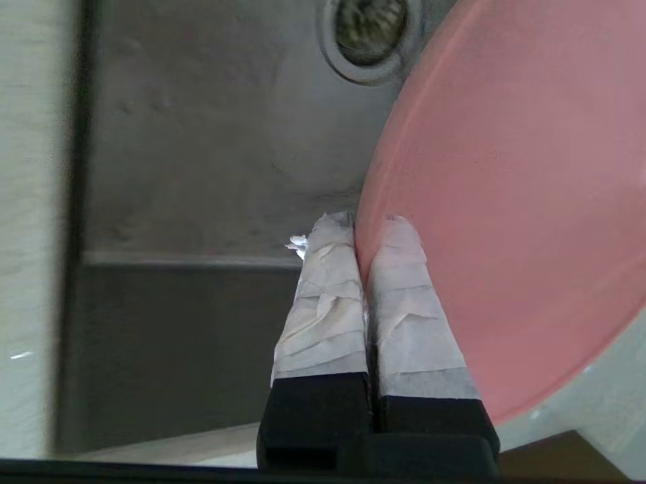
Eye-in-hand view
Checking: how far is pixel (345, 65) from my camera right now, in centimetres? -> 44.8 centimetres
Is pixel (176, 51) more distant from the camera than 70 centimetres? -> No
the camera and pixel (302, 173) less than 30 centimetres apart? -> No
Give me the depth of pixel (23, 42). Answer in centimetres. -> 14.5 centimetres
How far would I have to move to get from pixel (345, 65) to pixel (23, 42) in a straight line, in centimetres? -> 34.6 centimetres
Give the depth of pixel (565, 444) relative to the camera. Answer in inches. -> 21.2 inches
